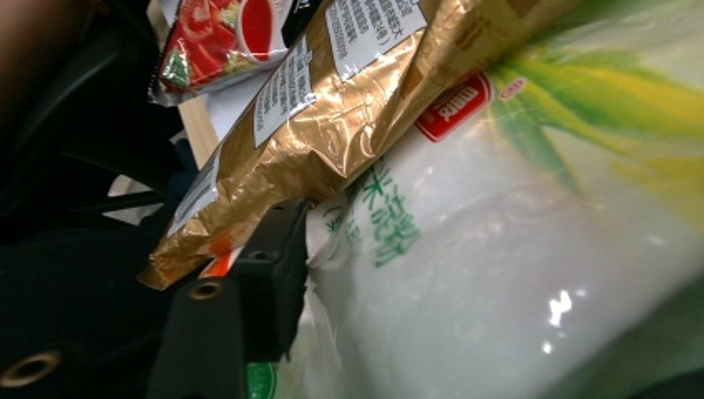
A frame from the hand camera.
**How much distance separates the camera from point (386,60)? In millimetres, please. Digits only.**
79

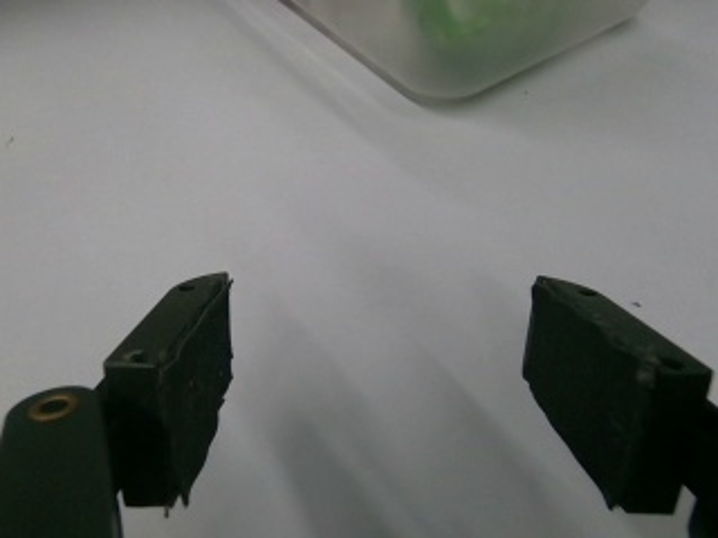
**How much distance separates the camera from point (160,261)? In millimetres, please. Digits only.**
146

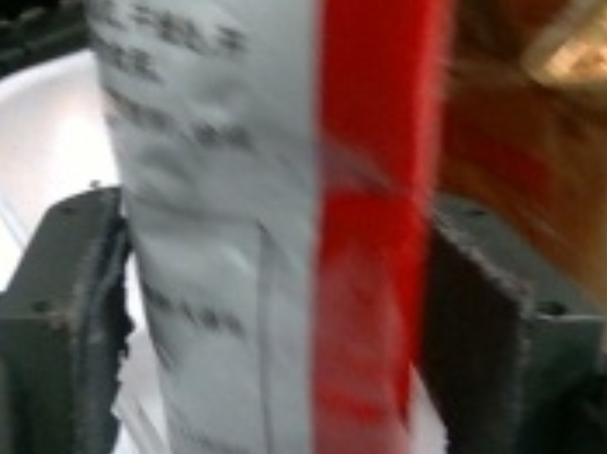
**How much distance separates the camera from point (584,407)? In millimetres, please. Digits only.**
77

